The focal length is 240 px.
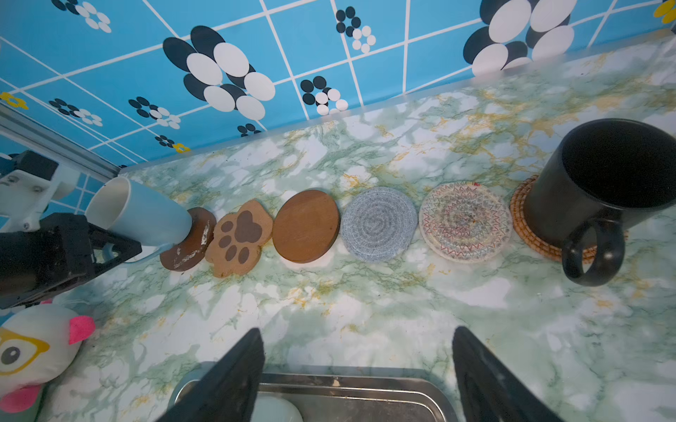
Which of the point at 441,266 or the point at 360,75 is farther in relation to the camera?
the point at 360,75

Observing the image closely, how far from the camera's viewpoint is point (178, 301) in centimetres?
38.4

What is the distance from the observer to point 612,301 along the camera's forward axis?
0.232 m

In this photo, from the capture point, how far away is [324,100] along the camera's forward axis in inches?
18.78

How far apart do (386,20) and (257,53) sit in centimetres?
21.7

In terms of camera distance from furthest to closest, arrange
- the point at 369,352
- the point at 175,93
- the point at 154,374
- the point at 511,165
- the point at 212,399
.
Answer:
the point at 175,93, the point at 154,374, the point at 511,165, the point at 369,352, the point at 212,399

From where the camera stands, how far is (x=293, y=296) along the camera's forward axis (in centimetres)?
32.8

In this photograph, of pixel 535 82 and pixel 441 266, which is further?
pixel 535 82

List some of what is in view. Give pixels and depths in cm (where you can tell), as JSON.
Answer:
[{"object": "black mug", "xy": [600, 190]}, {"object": "dark brown disc coaster", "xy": [190, 241], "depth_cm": 41.7}]

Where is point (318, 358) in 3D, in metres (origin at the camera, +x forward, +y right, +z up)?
(0.284, -0.038, -0.171)

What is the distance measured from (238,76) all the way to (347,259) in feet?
1.226

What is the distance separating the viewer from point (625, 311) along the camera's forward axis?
22.6cm

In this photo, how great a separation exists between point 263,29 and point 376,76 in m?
0.199

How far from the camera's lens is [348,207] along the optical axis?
1.159 ft

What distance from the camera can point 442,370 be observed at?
24.5 centimetres

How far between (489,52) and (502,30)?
0.106ft

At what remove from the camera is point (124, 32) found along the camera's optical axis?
37.5cm

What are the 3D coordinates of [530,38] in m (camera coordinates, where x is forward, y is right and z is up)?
(0.381, 0.289, 0.253)
